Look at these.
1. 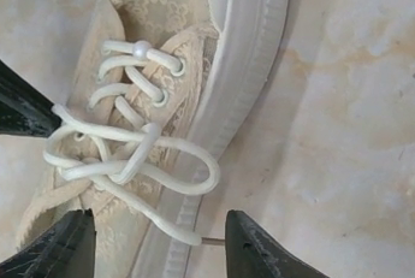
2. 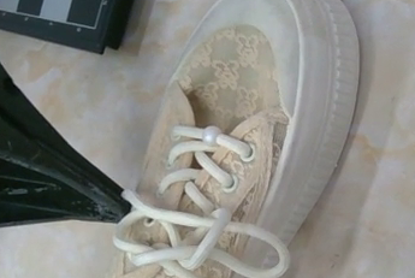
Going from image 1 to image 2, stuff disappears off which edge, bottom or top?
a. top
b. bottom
b
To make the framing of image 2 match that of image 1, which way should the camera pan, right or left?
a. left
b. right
b
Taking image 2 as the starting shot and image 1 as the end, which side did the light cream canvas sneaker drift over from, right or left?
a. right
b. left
a
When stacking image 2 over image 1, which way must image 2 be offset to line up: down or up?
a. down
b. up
b
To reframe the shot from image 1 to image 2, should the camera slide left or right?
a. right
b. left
b
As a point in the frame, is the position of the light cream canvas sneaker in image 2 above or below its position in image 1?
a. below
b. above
a
